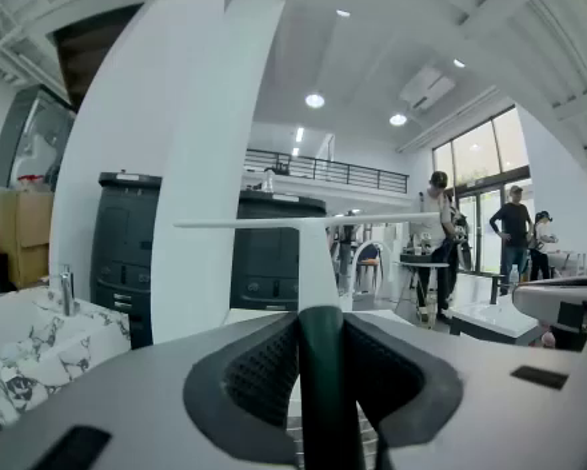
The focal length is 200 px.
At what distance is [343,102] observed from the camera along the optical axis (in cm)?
552.7

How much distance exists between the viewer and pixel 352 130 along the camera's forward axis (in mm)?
6133

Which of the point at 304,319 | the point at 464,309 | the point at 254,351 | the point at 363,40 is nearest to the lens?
the point at 254,351

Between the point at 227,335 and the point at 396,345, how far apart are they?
0.229 ft

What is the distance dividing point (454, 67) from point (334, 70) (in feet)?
10.554

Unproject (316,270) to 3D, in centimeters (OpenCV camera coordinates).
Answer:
(1.4, 2.2, 12.2)

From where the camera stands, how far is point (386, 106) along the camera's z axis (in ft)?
16.920

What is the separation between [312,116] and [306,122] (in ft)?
0.977

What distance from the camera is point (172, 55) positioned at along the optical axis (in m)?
0.803

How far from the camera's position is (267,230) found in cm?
101.5

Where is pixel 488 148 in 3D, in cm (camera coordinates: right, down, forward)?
(544.5, -233.1, 380.7)

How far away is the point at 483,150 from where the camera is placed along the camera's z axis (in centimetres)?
397.2

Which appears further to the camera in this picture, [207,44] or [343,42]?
[343,42]

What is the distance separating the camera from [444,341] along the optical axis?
6.3cm

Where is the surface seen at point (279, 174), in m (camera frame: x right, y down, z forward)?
(-0.462, -1.903, 6.161)

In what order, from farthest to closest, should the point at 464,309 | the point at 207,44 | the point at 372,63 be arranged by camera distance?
the point at 372,63
the point at 464,309
the point at 207,44

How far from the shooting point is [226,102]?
0.585 m

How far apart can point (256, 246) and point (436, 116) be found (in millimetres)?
6888

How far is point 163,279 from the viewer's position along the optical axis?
1.888 ft

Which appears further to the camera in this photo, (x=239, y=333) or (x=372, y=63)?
(x=372, y=63)

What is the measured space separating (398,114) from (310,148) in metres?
3.183

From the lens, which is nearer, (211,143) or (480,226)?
(211,143)

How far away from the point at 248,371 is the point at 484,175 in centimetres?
685.6
